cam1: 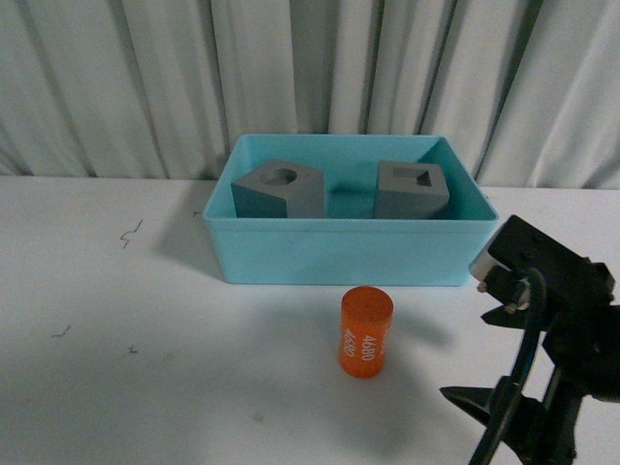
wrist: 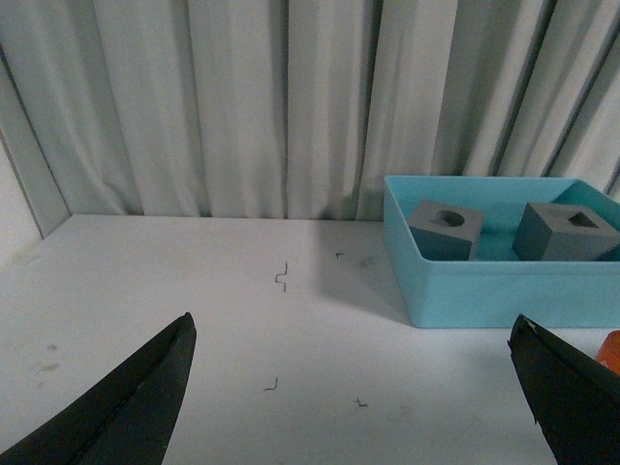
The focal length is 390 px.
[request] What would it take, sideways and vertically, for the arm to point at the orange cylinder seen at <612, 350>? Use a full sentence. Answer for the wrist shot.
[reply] In the plane normal to the approach direction, the tool must move to align with the orange cylinder seen at <612, 350> by 25.3 cm right and 18.0 cm down.
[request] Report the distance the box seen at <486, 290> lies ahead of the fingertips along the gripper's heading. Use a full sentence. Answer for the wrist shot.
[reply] Ignoring sideways offset, the box seen at <486, 290> is ahead of the fingertips along the gripper's pointing direction by 25.6 cm.
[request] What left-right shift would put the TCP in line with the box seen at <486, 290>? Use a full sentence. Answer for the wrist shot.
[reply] With respect to the gripper tips, the lateral displacement of the box seen at <486, 290> is 18.3 cm right.
